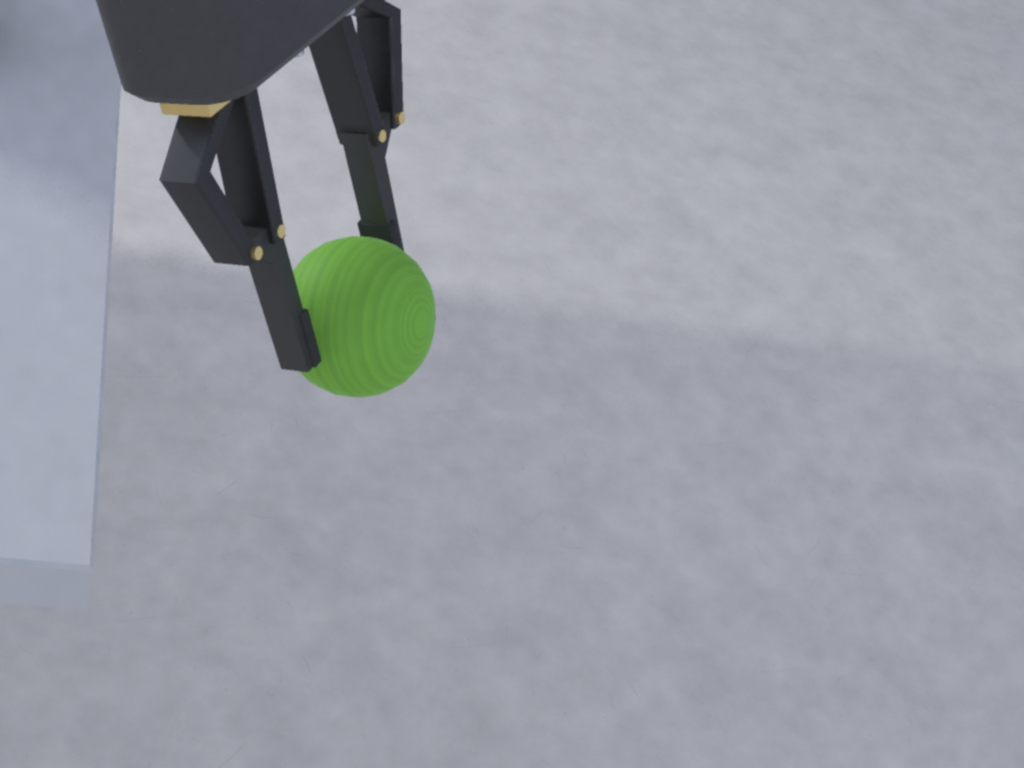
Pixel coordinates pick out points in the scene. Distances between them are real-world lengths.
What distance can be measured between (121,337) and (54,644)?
0.402 m

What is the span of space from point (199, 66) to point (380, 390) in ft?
0.515

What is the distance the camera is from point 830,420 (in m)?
2.082

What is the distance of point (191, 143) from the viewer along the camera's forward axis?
0.586 metres

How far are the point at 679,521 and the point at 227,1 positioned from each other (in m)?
1.384

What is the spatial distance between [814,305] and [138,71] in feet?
5.696

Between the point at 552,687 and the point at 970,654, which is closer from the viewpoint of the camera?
the point at 552,687

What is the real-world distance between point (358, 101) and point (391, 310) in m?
0.078

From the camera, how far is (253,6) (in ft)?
1.854

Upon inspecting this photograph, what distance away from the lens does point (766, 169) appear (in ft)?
7.991

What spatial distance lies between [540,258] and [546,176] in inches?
6.67

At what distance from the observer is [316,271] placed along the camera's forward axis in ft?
2.160

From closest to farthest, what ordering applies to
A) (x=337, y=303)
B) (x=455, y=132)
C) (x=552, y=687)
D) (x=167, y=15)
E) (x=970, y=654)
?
(x=167, y=15) < (x=337, y=303) < (x=552, y=687) < (x=970, y=654) < (x=455, y=132)

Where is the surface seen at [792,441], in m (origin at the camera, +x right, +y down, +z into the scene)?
(0.313, 0.064, 2.036)

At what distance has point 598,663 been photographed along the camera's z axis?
5.633ft

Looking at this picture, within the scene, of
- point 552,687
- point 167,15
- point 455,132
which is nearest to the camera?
point 167,15

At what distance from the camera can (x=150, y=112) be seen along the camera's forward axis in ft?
7.049

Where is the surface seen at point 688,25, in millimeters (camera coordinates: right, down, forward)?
(258, -524, 2664)

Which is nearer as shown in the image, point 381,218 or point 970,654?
point 381,218

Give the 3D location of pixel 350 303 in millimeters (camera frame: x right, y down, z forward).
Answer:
(-58, -29, 651)

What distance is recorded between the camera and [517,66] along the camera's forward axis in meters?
2.450

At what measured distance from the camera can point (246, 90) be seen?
57.3 centimetres
